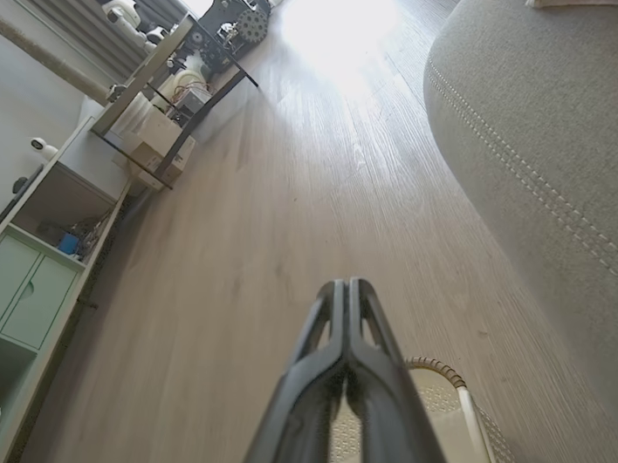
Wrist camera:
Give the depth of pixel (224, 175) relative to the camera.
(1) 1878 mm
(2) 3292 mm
1

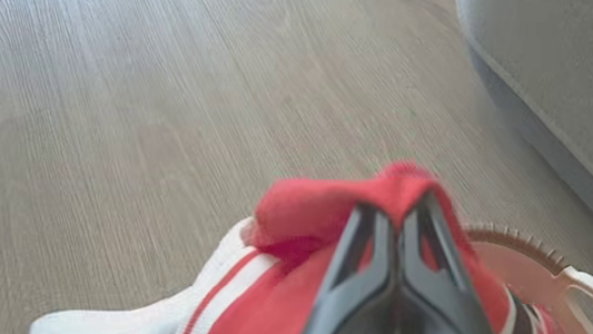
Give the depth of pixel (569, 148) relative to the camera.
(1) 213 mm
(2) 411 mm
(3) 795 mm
2

